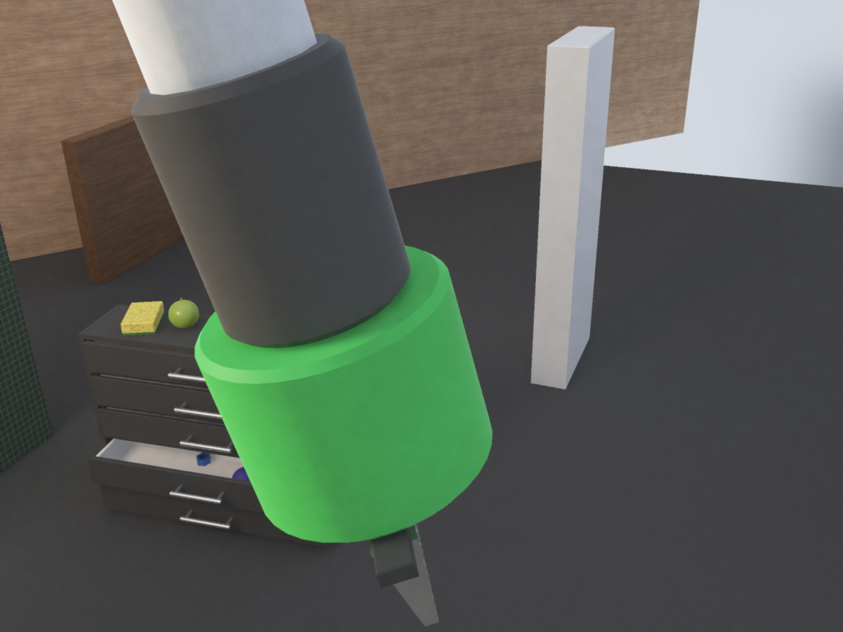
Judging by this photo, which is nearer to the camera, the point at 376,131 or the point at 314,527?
the point at 314,527

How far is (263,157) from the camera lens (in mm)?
210

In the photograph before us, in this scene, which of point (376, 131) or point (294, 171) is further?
point (376, 131)

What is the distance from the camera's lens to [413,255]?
0.27m

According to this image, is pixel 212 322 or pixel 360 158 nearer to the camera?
pixel 360 158

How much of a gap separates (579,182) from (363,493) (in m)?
2.13

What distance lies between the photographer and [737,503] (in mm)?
2097

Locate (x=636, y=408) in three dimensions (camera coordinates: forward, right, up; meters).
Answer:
(2.486, 0.629, -0.270)

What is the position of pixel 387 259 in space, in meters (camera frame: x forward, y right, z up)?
(0.239, -0.010, 0.016)

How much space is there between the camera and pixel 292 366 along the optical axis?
0.23 m

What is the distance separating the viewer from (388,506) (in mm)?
247

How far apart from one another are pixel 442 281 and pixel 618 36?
4870 mm

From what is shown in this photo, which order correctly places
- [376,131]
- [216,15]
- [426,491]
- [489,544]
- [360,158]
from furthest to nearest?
[376,131] > [489,544] > [426,491] > [360,158] > [216,15]

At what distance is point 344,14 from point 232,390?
12.890 feet

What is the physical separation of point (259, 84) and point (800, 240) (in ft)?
12.57

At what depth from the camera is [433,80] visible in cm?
425.8

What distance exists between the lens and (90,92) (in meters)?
3.48

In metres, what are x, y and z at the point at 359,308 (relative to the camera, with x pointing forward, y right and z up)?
(0.234, -0.017, 0.002)

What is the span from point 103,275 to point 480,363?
1580mm

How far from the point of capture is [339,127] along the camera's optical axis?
21.9 centimetres

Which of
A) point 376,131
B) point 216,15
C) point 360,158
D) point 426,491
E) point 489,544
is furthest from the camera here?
point 376,131

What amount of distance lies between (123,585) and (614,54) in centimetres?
395.6

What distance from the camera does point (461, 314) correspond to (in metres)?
3.05
